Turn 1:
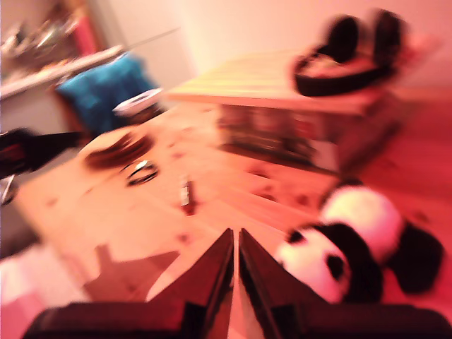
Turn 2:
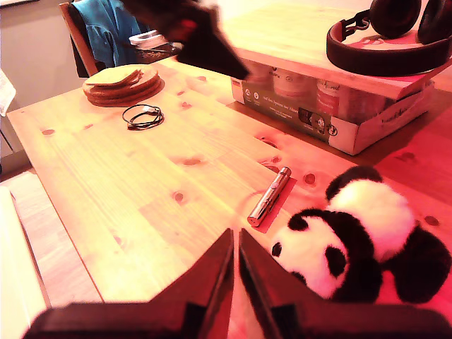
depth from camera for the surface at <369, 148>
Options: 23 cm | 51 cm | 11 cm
51 cm
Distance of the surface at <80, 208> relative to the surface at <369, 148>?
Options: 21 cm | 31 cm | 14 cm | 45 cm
45 cm
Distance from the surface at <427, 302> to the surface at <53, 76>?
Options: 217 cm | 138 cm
217 cm
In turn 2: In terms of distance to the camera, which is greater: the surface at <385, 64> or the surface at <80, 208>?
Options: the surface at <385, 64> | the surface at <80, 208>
the surface at <80, 208>
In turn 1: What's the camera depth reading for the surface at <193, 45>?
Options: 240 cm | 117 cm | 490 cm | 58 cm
117 cm
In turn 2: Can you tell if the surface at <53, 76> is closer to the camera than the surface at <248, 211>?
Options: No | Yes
No
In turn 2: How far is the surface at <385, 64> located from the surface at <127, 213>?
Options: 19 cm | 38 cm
38 cm
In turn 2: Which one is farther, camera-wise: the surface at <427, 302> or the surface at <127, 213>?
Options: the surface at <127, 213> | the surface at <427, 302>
the surface at <127, 213>
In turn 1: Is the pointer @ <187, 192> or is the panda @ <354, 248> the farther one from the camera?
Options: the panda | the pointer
the pointer
